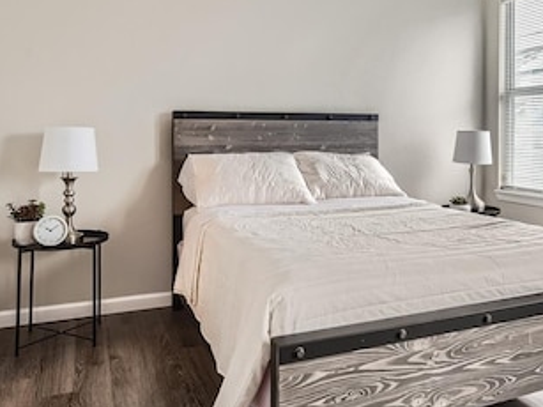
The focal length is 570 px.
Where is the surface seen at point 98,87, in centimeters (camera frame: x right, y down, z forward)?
(-107, -74, 372)

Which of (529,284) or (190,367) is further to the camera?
(190,367)

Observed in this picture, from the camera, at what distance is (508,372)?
2.06 metres

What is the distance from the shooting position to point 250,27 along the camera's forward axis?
3967 millimetres

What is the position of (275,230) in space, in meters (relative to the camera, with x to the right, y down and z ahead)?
(0.03, 0.12, 2.66)

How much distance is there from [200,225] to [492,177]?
2.77m

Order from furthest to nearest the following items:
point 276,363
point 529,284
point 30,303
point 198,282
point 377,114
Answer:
point 377,114, point 30,303, point 198,282, point 529,284, point 276,363

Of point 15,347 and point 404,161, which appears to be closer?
point 15,347

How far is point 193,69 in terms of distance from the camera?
3889mm

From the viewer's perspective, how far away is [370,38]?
4.28 meters

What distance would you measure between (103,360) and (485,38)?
3760mm

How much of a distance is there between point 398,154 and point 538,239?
224 cm

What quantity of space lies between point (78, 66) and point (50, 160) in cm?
74

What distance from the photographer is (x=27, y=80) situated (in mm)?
3610

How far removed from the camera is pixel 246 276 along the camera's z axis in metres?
2.13

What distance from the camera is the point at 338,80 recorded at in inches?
167

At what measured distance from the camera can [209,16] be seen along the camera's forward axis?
12.7 feet

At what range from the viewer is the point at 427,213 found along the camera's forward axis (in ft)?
10.1

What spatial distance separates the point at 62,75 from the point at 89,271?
1.23 meters

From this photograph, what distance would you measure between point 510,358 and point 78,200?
2.74 metres

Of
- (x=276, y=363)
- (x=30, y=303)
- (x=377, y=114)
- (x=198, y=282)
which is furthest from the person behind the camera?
(x=377, y=114)

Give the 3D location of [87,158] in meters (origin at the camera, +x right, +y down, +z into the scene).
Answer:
(-0.99, -0.26, 3.32)
